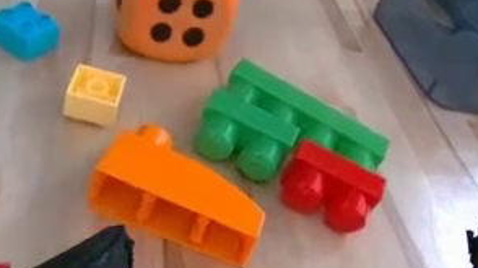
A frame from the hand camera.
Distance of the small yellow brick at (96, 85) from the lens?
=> I'd say 33.8cm.
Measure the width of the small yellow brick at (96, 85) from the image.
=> 3.2cm, roughly.
